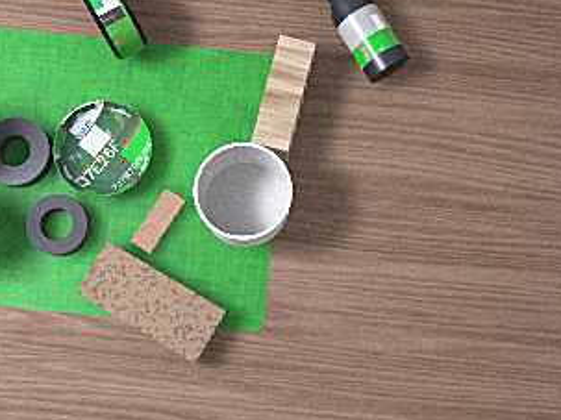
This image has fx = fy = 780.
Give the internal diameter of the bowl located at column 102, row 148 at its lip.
0.094 m
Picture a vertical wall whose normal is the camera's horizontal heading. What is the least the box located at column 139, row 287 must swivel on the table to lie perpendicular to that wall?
63 degrees
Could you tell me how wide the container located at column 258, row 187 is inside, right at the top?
0.084 m
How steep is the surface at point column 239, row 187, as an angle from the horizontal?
0 degrees
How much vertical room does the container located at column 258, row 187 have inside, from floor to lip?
0.072 m
